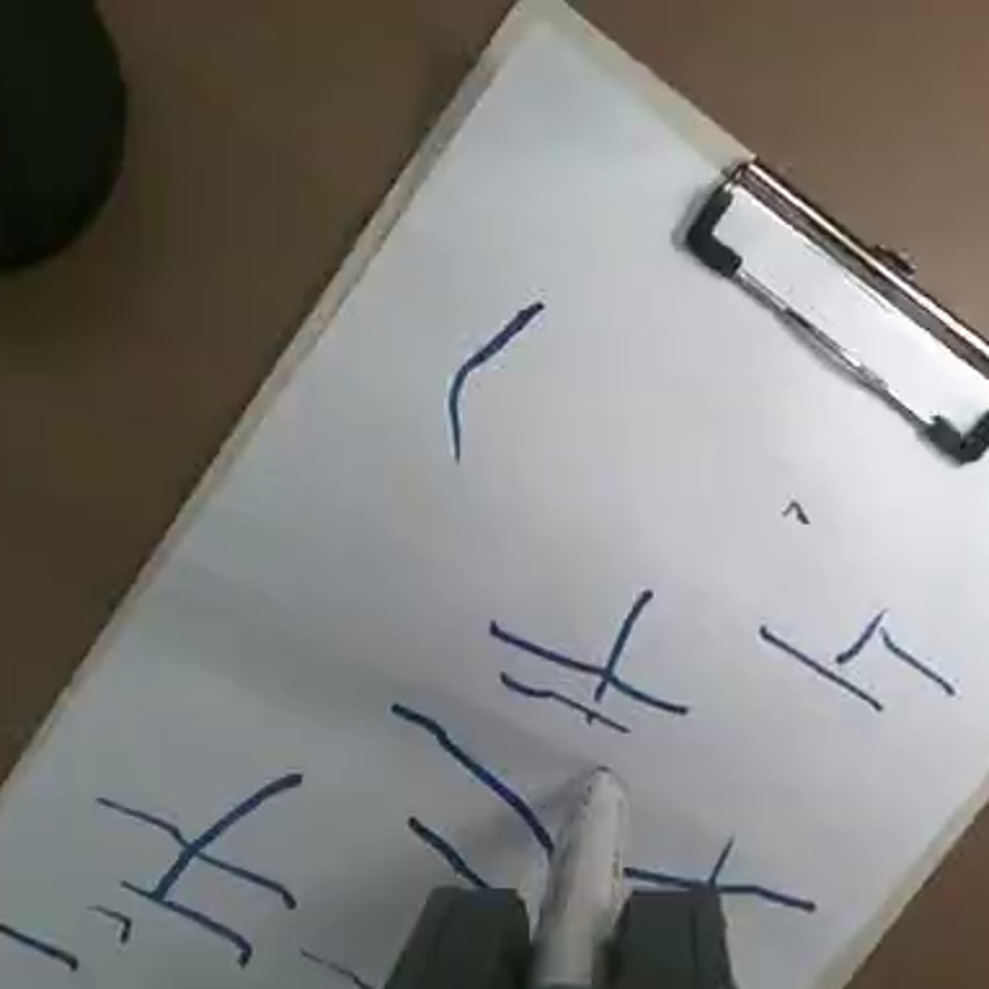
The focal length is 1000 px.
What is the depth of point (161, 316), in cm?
24.6
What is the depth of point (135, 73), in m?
0.237
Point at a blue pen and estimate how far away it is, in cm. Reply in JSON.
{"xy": [584, 907], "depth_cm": 15.1}
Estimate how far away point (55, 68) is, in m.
0.216
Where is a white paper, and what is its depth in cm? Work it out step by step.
Pixel: (404, 543)
Edge pixels: (202, 481), (883, 936)
Size in pixels = sqrt((883 - 202)**2 + (936 - 481)**2) = 819 px
Physical size ~ 22.2 cm
Depth = focal length * physical size / size in pixels = 1000 * 22.2 / 819 = 27.1 cm
